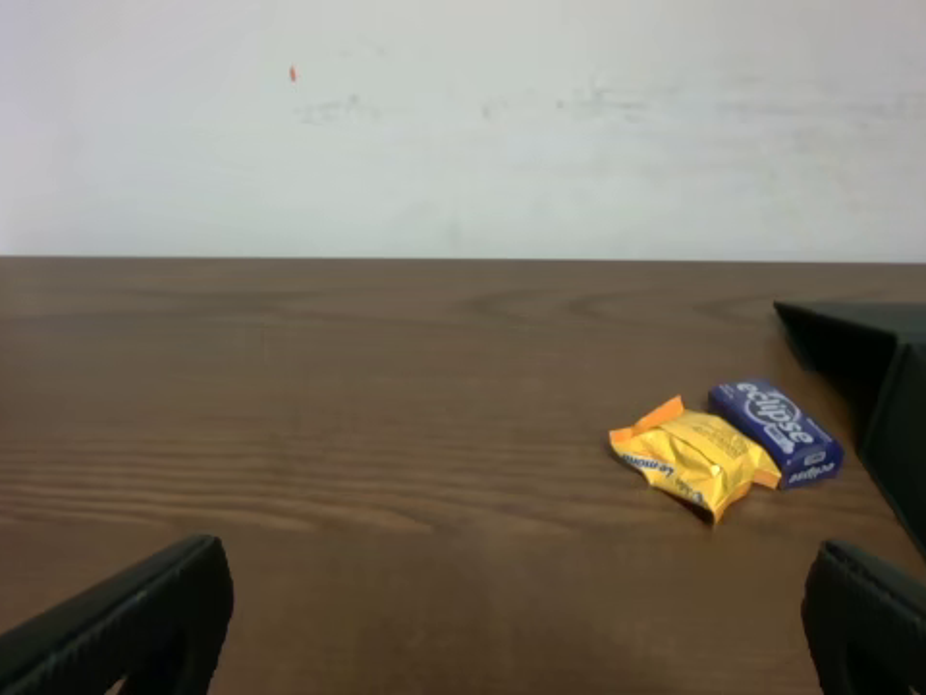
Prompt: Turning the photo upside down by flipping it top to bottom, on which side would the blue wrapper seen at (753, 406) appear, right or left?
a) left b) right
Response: b) right

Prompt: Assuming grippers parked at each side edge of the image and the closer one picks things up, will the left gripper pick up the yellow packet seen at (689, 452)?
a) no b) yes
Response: a) no

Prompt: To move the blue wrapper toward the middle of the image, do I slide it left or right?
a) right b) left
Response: b) left

